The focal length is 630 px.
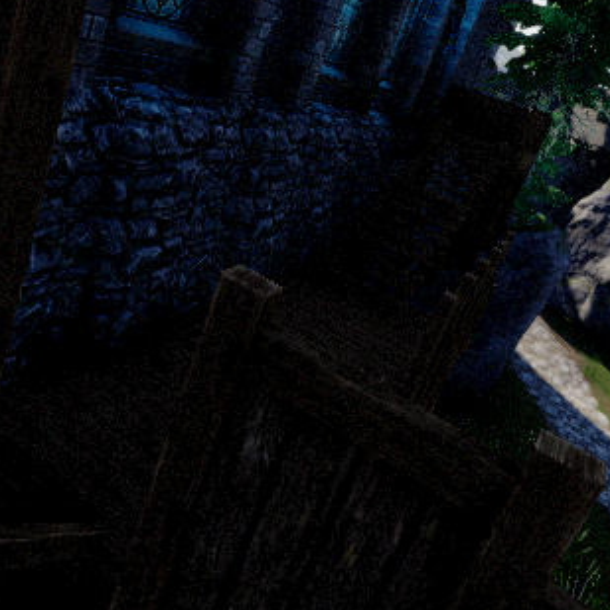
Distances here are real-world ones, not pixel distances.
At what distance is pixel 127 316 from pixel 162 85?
284 centimetres

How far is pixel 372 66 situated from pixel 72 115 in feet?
25.5

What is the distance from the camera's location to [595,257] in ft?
111

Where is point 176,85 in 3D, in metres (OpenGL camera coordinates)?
(-1.64, 2.79, -7.61)

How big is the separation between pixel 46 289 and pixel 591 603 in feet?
43.6

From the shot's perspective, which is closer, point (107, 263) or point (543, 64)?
point (107, 263)

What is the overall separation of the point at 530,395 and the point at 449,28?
43.7 feet

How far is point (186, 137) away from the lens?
7.32 metres

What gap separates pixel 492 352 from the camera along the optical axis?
19.7 m

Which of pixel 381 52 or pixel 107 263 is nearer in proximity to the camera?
pixel 107 263

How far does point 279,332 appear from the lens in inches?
74.5

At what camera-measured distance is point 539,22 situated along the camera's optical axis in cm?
1840

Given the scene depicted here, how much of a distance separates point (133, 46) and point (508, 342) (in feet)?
56.3

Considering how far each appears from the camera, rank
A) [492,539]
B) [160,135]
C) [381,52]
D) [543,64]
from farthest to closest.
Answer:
[543,64] → [381,52] → [160,135] → [492,539]

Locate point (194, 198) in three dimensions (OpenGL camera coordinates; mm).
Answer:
(-1447, 1408, -7983)

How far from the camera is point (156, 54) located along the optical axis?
6776 mm

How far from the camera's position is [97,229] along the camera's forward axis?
676cm

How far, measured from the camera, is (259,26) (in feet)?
25.6

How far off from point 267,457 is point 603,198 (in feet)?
121

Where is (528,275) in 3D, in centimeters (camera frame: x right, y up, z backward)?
(630, 97, -1847)

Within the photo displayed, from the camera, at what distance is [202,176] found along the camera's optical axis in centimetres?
797

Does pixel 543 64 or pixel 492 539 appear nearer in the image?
pixel 492 539

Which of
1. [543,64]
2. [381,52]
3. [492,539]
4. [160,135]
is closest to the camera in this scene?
[492,539]
